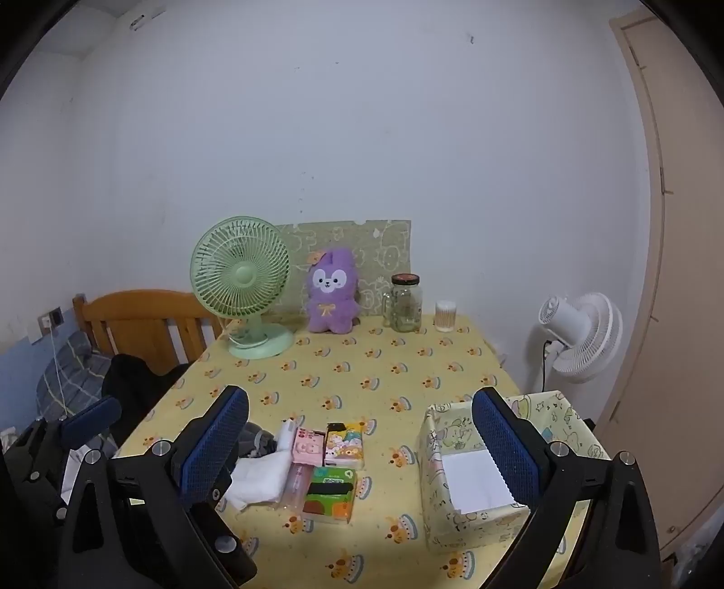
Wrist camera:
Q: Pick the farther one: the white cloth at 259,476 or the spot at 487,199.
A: The spot at 487,199.
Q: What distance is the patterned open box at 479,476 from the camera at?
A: 11.3 in.
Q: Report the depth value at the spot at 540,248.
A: 29.1 in.
